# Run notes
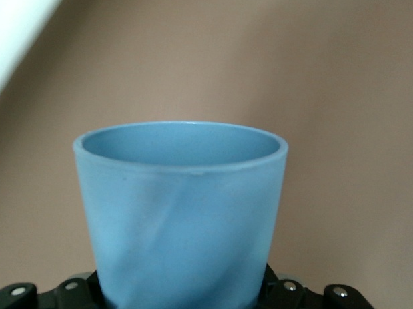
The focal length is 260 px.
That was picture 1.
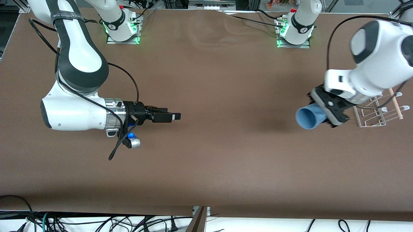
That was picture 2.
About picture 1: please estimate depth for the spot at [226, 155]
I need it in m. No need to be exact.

0.15 meters.

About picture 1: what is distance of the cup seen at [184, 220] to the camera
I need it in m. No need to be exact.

0.08 meters.

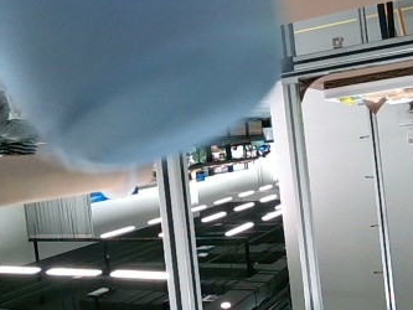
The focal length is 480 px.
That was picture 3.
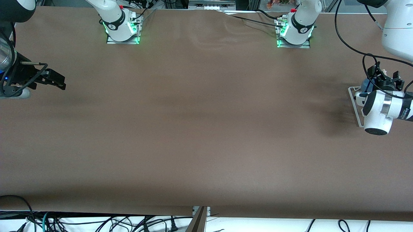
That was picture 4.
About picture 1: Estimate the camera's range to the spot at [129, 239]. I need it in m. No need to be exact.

0.08 meters.

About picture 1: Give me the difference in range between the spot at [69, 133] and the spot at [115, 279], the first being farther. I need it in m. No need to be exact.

0.37 meters.

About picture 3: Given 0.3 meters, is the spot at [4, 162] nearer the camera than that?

Yes.

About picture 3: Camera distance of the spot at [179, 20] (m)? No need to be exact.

0.11 meters.

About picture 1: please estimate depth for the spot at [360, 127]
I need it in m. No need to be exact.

0.48 meters.

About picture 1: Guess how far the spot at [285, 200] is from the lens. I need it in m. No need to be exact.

0.47 meters.

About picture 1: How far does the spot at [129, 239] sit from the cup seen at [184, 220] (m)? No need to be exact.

0.02 meters.

